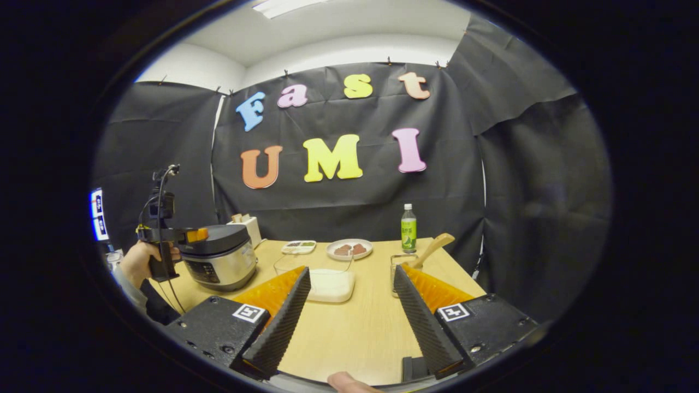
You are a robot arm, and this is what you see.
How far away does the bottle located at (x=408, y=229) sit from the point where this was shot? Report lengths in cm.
63.0 cm
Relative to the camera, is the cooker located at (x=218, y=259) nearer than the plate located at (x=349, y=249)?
yep
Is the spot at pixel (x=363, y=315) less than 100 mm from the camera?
nope
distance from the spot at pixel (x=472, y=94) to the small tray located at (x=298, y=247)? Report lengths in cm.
137.3 cm
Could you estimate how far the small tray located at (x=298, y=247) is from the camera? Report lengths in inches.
30.3 in
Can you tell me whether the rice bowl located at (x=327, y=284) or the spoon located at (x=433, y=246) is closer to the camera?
the spoon
